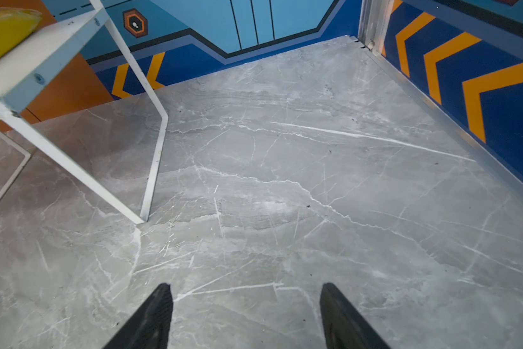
Figure out whether the shelf leg near (x=14, y=122) lies left or right of the hand.
A) right B) left
Answer: B)
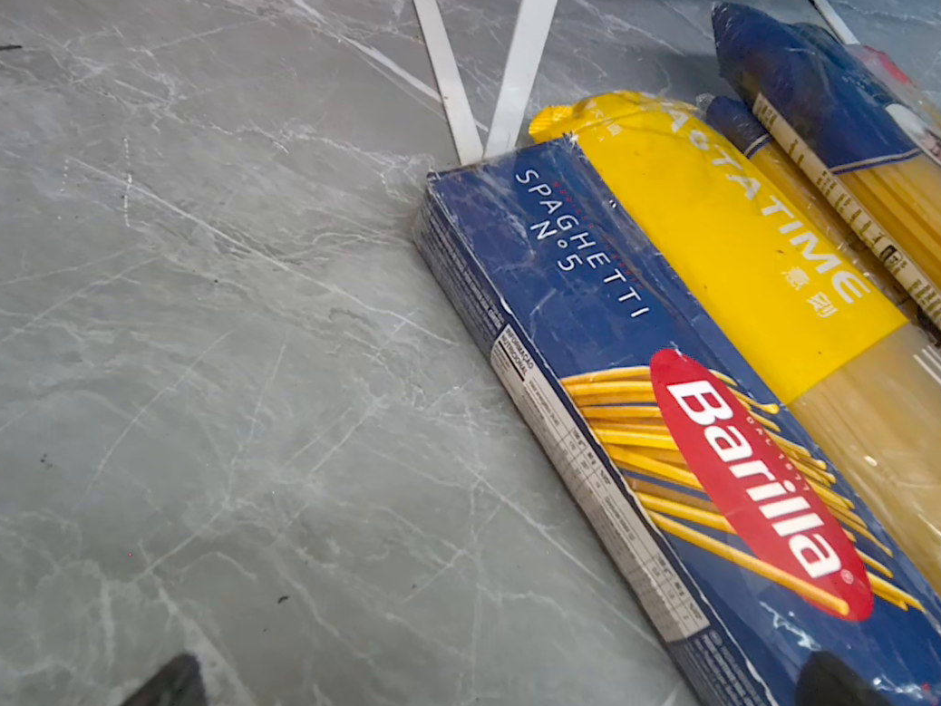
Figure out whether the Barilla bag near (x=764, y=569) lies left or right of the hand.
A) left B) right
Answer: B)
